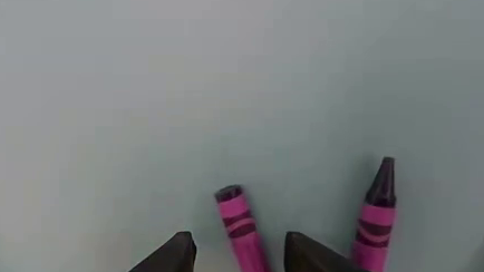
### Suppose the purple-pink crayon located at (375, 224) gets carried past the pink crayon located at (249, 261) to its far side. Would it go right or left across the image?
left

### Tapping the pink crayon located at (249, 261) on its left side as the camera sees it: will that move the pink crayon located at (249, 261) away from the purple-pink crayon located at (375, 224)?
no

